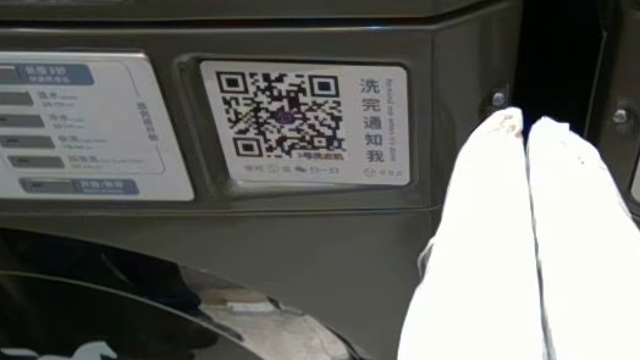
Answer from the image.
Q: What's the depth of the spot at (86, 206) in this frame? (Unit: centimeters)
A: roughly 46.8 centimeters
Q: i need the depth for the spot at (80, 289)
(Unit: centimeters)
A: roughly 58.5 centimeters
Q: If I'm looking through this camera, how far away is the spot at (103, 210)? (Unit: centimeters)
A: roughly 46.9 centimeters
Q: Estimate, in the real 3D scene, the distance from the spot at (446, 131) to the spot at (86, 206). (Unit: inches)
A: roughly 8.0 inches
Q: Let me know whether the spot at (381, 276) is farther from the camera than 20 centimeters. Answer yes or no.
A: yes
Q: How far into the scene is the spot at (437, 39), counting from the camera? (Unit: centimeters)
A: roughly 36.5 centimeters
